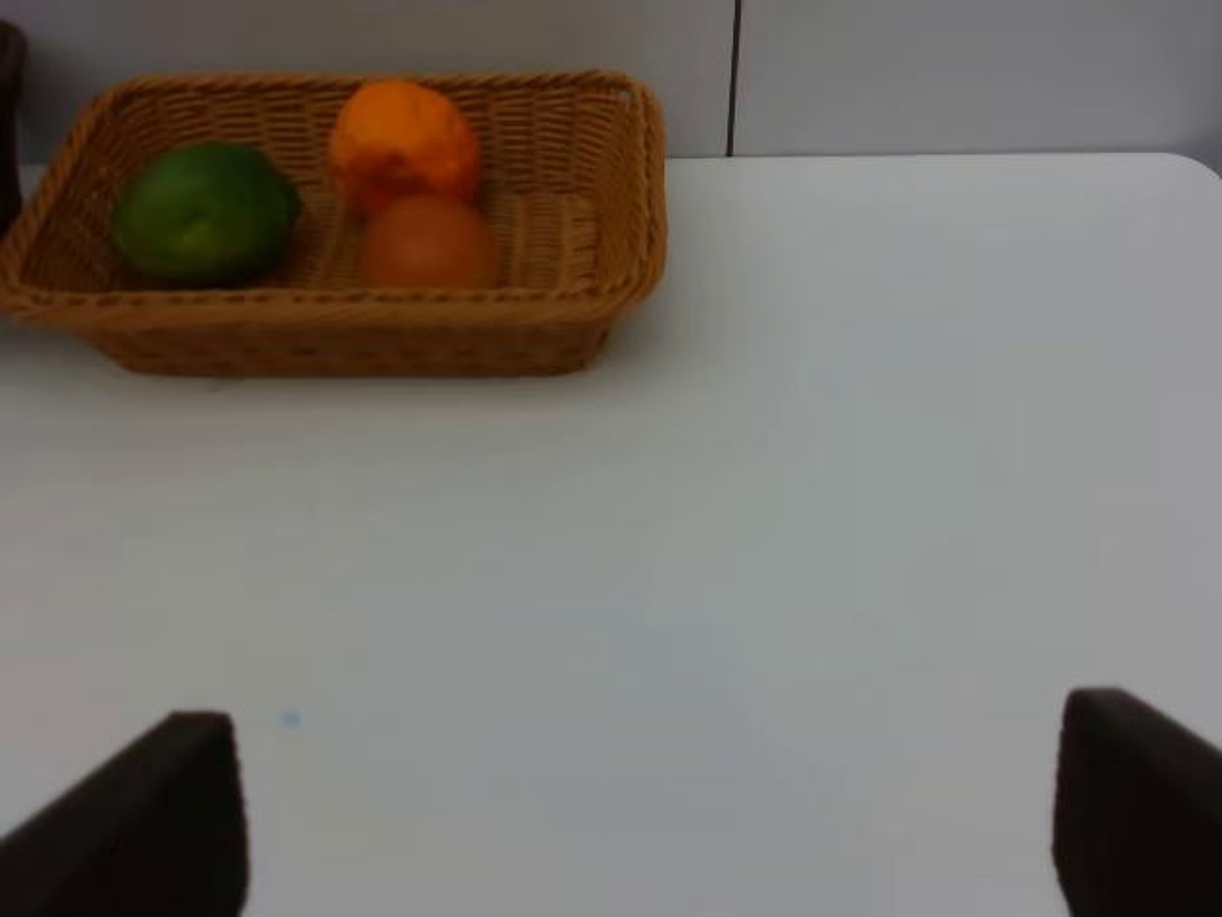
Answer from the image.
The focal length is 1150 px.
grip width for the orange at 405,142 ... 0.072 meters
